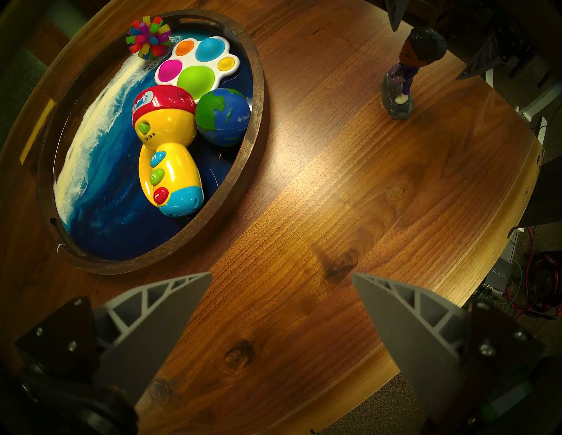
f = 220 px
10 centimeters: is the globe ball seen at (223, 117) farther than that from the camera? Write 1 for yes and 0 for no.
1
67 centimeters: is the spot at (179, 47) farther than that from the camera? Write 1 for yes and 0 for no.
0
52 centimeters: is the white bubble popper seen at (197, 63) farther than that from the camera? Write 1 for yes and 0 for no.
0
